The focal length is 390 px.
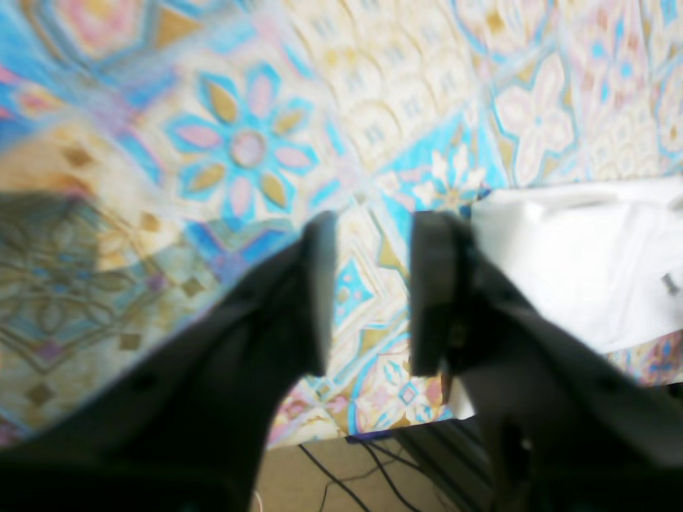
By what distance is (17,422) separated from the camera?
16.6 cm

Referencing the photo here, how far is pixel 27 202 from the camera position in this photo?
0.154 meters

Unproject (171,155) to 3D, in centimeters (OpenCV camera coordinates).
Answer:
(-6.9, -4.1, 16.9)

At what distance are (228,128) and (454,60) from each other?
0.434ft

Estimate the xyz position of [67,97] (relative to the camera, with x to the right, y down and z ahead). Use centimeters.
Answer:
(-9.8, -5.7, 15.2)

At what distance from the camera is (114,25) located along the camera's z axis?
0.153 m

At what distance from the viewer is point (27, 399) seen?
0.546 ft

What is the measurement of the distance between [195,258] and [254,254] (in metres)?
0.026

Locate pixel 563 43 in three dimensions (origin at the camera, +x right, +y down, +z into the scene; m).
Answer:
(0.151, -0.145, 0.247)

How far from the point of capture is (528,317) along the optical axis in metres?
0.073

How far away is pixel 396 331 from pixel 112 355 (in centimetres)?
14.5

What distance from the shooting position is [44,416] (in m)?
0.170

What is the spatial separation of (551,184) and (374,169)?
14.8 cm

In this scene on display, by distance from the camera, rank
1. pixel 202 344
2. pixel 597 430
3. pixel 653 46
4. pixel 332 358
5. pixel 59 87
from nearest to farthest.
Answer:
pixel 597 430 → pixel 202 344 → pixel 59 87 → pixel 332 358 → pixel 653 46

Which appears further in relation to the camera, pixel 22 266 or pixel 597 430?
pixel 22 266

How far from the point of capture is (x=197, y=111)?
169 mm

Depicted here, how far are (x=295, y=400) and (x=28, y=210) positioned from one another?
0.144 meters

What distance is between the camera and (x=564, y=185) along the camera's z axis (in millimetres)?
267

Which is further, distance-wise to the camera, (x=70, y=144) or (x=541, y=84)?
(x=541, y=84)

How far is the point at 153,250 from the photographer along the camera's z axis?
0.173m

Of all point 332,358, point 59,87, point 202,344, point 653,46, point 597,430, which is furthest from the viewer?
point 653,46

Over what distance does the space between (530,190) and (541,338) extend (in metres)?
0.220
